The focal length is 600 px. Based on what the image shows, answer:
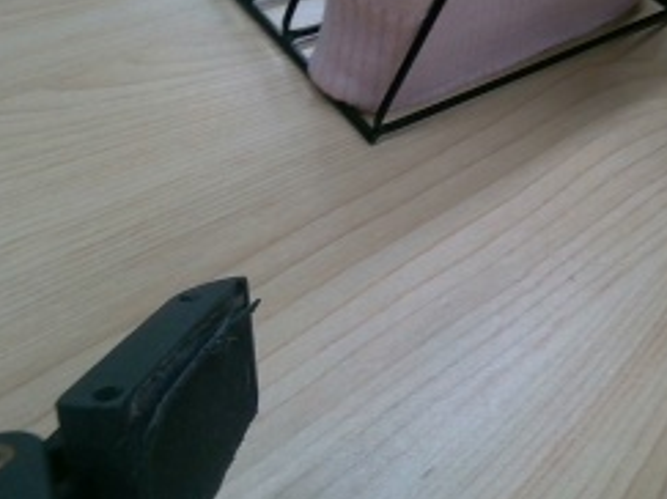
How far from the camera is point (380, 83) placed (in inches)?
8.22

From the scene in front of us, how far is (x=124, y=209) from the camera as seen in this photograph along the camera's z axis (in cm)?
19.4

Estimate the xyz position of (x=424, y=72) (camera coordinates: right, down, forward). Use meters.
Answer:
(0.033, -0.064, 0.215)

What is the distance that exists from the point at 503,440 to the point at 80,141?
0.164 m

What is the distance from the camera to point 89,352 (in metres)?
0.165

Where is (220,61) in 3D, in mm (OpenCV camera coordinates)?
(-42, -72, 239)

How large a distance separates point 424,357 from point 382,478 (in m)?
0.036

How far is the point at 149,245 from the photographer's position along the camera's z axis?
18.6 cm

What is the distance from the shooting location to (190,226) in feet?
0.625

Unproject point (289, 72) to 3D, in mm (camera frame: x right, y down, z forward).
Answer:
(-16, -68, 236)

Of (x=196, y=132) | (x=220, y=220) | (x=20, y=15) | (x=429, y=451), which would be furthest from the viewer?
(x=20, y=15)

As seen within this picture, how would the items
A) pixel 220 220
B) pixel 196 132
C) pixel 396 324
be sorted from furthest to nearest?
1. pixel 196 132
2. pixel 220 220
3. pixel 396 324

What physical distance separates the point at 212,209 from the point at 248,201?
11 mm

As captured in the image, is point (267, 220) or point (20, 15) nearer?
point (267, 220)

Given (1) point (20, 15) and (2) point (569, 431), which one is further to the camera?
(1) point (20, 15)

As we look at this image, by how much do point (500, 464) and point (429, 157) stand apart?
110 mm

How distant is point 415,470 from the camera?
146mm

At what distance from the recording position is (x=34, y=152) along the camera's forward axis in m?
0.207

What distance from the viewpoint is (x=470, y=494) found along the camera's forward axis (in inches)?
5.58

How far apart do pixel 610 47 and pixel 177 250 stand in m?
0.208

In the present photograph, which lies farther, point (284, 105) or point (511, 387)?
point (284, 105)

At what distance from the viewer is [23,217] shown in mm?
191

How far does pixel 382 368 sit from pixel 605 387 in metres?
0.064
